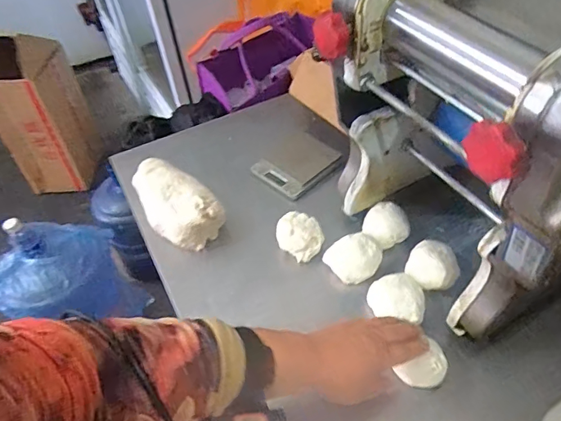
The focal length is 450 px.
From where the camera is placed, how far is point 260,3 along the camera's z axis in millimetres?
1422

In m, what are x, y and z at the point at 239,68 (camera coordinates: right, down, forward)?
(-0.098, -0.346, 1.099)

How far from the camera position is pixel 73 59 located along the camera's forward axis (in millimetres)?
2612

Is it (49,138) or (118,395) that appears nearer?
(118,395)

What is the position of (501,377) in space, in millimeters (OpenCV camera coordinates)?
(268, 202, 529)

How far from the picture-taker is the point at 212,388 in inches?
14.00

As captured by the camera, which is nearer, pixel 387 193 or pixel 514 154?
pixel 514 154

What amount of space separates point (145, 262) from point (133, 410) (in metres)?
1.261

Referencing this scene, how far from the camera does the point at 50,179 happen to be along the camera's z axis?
6.238 ft

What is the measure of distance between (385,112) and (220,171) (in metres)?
0.368

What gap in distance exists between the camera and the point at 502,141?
29.5cm

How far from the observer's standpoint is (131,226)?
4.442 feet

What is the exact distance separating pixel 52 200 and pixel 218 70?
1357 mm

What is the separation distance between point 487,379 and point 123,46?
2315 millimetres

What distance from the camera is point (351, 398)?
436 mm

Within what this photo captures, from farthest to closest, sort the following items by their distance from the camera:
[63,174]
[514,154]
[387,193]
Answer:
[63,174], [387,193], [514,154]

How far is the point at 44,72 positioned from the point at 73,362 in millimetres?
1626

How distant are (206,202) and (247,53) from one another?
1.807ft

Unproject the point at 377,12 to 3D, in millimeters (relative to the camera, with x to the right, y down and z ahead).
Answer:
(95, -194, 435)

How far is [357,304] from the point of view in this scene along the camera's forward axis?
595 mm

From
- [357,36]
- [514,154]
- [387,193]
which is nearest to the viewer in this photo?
[514,154]

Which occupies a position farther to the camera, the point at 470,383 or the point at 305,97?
the point at 305,97

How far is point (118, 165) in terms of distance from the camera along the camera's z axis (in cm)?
82.2
